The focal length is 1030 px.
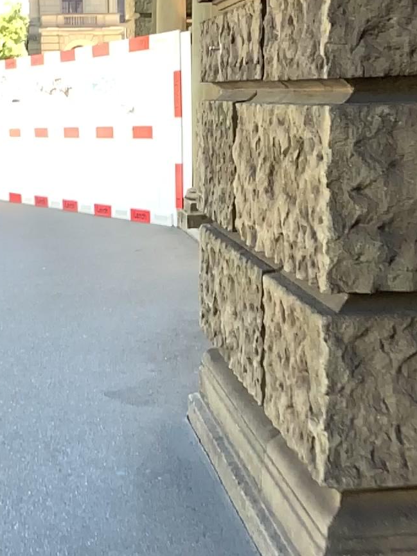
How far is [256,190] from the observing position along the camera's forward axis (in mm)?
3191

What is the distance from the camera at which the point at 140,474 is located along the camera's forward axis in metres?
3.84

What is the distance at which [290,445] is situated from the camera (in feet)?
9.43

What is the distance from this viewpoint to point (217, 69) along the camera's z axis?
3694 mm

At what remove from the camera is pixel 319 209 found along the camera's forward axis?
8.30 feet

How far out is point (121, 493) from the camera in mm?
3647

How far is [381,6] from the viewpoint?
95.3 inches

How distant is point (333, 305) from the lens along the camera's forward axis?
8.29 ft

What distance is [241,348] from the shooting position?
357 cm
